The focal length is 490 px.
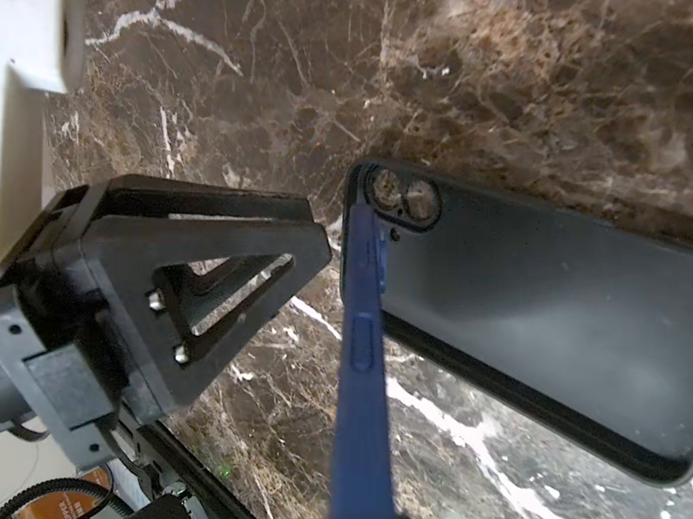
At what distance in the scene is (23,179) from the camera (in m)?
0.15

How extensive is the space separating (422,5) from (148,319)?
143 mm

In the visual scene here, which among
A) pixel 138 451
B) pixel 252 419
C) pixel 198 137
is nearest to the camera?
pixel 198 137

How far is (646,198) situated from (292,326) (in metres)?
0.19

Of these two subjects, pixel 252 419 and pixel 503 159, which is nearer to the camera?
pixel 503 159

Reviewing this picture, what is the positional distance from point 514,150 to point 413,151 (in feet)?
0.14

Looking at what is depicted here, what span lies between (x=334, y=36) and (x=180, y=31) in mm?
125

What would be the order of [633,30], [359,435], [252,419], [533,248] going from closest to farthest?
[359,435]
[633,30]
[533,248]
[252,419]

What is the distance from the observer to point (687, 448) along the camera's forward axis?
150mm

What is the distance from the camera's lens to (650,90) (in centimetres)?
13.9

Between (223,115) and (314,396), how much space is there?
0.519 feet

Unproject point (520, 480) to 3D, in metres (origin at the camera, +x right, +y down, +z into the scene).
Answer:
(0.071, 0.085, 0.197)

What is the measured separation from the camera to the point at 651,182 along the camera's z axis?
0.14 m

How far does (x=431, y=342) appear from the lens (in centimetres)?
21.2

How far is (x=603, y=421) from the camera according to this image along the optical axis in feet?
0.55

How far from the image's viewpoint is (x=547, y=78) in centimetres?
15.7

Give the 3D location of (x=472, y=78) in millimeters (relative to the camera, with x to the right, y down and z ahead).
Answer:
(46, -61, 176)

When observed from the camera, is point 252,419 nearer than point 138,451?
Yes

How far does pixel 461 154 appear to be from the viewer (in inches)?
7.27

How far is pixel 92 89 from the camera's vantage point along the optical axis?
39.1cm

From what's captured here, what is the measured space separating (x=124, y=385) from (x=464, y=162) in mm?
141

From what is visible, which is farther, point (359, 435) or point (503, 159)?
point (503, 159)

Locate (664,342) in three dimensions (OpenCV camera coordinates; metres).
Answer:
(0.100, 0.024, 0.149)
